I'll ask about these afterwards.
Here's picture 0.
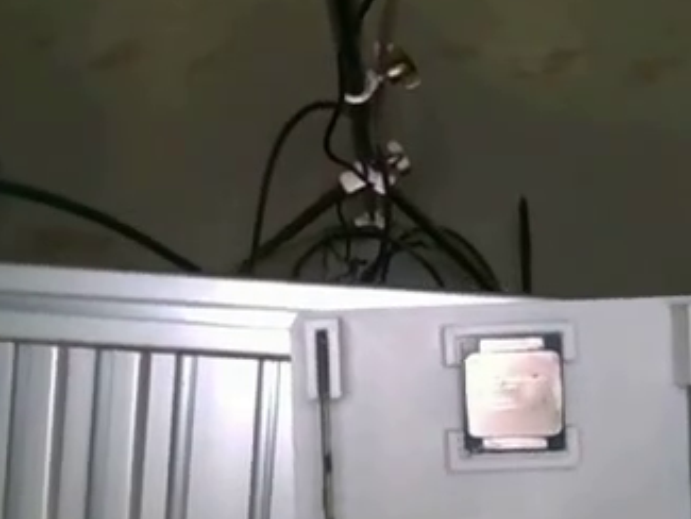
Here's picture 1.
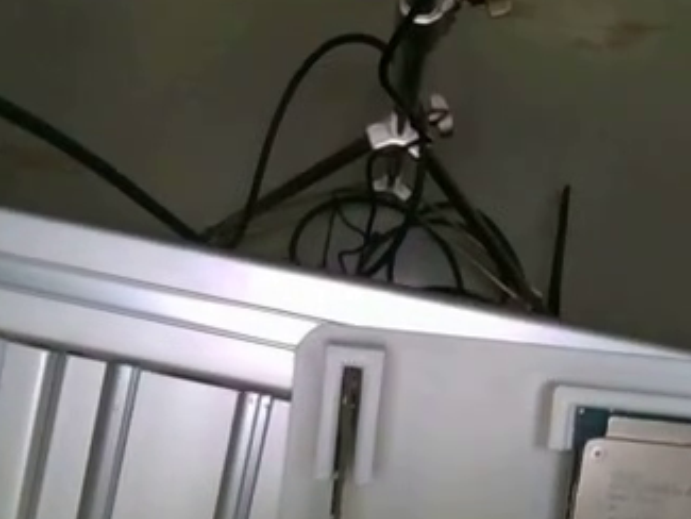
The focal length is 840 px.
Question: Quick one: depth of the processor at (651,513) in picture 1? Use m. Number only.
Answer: 0.22

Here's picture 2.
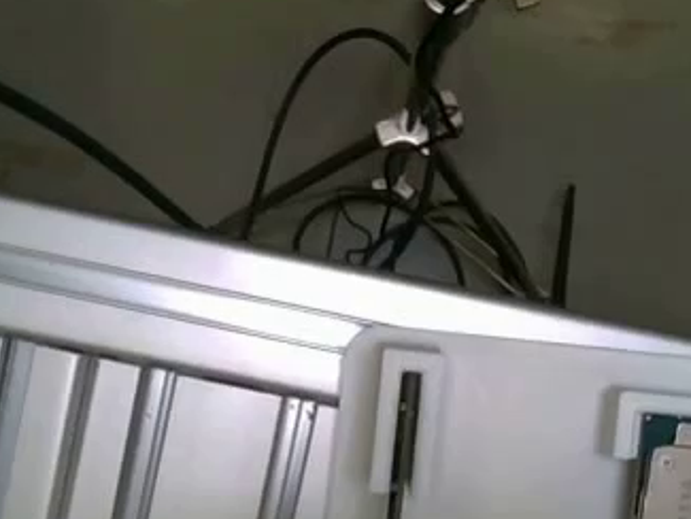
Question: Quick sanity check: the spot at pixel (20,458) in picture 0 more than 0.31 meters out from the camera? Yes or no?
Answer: yes

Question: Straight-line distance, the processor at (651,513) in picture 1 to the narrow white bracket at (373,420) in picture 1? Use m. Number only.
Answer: 0.08

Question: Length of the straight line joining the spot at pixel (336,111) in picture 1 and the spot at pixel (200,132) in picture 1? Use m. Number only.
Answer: 0.18

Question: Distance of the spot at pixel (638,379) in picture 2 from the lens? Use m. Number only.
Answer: 0.22

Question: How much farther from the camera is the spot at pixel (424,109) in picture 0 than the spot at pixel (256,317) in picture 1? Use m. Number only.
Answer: 1.03

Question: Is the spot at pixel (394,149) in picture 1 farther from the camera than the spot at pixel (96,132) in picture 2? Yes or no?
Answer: no

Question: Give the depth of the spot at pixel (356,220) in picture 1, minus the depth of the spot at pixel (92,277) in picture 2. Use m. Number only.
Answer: 0.79

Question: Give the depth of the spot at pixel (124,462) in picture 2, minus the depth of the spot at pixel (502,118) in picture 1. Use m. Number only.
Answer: -0.87

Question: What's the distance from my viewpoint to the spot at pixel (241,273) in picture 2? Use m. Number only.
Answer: 0.23

